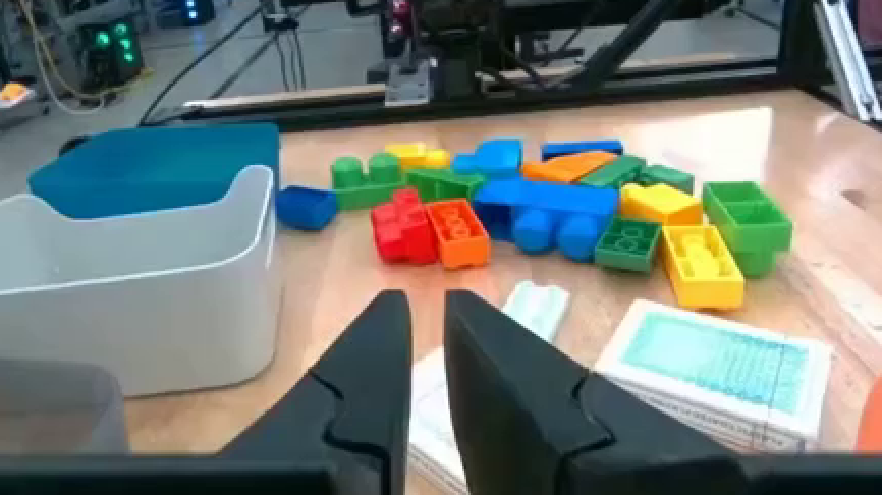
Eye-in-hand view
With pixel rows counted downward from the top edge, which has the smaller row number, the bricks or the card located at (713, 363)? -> the bricks
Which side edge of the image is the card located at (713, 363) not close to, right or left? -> left
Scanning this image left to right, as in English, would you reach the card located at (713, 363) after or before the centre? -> after
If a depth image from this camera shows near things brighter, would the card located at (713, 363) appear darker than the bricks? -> no
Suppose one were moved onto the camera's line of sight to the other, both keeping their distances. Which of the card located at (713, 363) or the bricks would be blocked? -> the bricks
